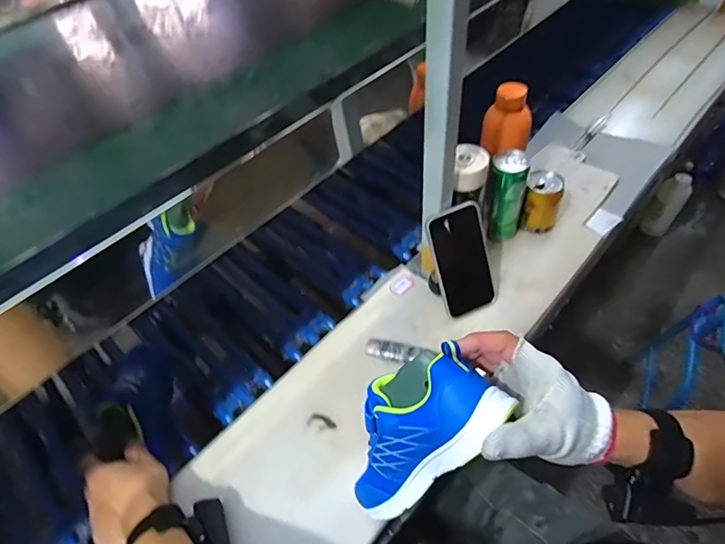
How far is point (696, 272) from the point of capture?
63.45 inches

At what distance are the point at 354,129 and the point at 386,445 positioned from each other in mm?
435

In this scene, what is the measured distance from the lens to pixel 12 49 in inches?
31.11

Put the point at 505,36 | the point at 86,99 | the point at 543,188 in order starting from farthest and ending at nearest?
the point at 505,36
the point at 86,99
the point at 543,188

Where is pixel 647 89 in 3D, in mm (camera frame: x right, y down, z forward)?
(686, -440, 1056)

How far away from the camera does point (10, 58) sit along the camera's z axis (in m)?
0.79

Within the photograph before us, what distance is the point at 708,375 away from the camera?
1.24 m

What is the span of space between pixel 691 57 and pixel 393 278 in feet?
3.24

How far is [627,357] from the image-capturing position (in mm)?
1351

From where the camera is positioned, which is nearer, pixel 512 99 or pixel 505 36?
pixel 512 99

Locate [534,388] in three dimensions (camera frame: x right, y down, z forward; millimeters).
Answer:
(148, 100, 378)

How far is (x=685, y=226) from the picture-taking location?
5.321ft

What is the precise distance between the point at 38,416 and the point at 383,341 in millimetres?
547

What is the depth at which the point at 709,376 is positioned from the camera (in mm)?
1236

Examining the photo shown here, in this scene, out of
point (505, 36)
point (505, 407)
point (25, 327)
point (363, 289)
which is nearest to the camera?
point (505, 407)

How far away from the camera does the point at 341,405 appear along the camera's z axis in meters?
0.58

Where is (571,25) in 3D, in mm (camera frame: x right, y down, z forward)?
(629, -742, 1319)

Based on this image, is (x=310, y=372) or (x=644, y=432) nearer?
(x=644, y=432)

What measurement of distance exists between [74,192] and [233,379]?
361 millimetres

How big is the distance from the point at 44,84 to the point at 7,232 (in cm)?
60.2

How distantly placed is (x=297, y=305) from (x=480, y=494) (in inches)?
18.28

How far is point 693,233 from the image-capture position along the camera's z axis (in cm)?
161.3

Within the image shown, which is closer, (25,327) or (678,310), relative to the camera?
(25,327)
